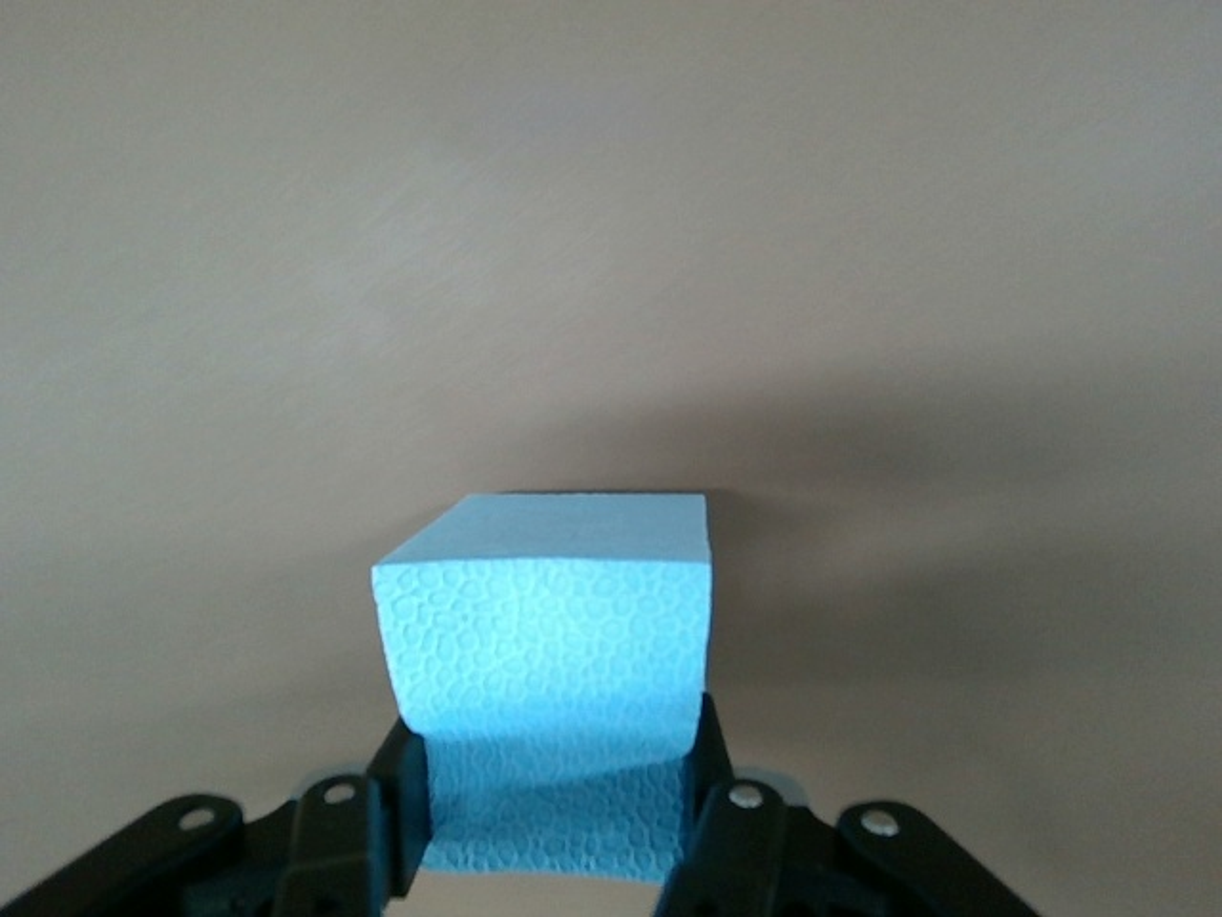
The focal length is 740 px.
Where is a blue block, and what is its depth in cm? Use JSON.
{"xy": [545, 616], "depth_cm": 12.9}
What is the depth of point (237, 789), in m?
0.213
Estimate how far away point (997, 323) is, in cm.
18.6
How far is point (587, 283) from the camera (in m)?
0.190
